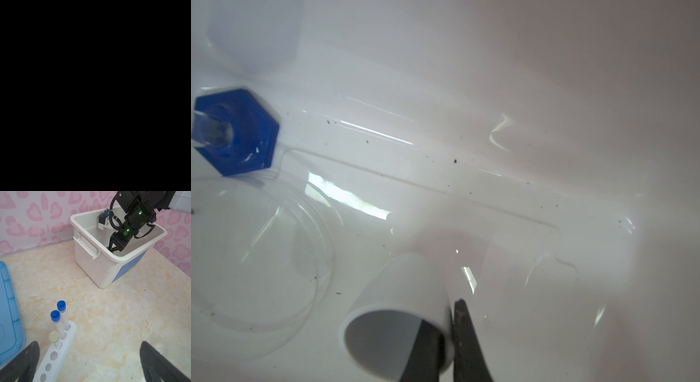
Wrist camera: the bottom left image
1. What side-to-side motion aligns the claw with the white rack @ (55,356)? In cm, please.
left 7.6 cm
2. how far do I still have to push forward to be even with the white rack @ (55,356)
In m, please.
0.097 m
